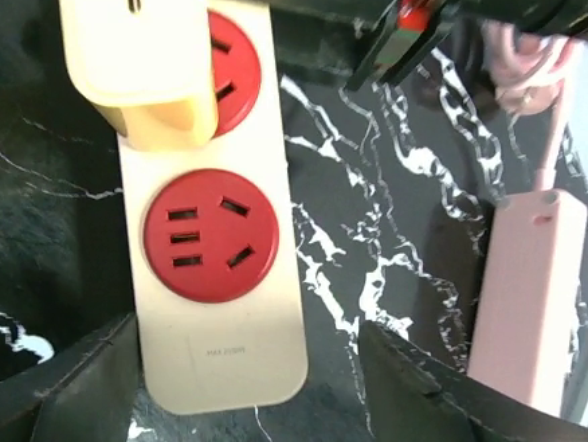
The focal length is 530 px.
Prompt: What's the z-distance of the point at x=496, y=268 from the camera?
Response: About 318 mm

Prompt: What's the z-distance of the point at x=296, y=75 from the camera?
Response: About 232 mm

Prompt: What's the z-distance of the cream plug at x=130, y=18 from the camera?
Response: About 107 mm

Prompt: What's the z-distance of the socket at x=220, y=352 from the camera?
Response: About 143 mm

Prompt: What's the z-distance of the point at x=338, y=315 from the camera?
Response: About 240 mm

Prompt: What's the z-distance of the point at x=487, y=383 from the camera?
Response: About 292 mm

